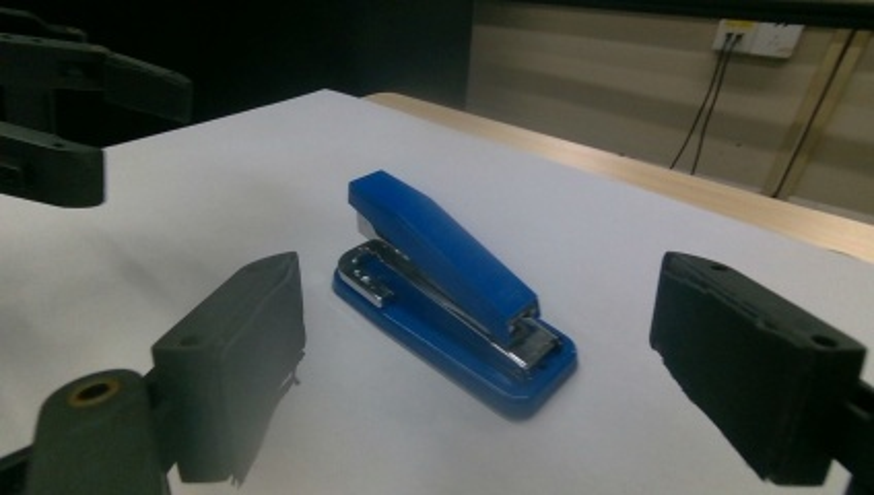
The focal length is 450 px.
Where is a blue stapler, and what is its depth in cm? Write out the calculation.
Pixel: (425, 283)
Edge pixels: (376, 240), (558, 386)
Apparent size = sqrt((558 - 376)**2 + (386 - 240)**2) = 233 px
True size ~ 11.5 cm
Depth = focal length * true size / apparent size = 450 * 11.5 / 233 = 22.2 cm
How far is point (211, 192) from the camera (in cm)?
35.0
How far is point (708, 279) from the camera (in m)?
0.080
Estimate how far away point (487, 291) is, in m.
0.189
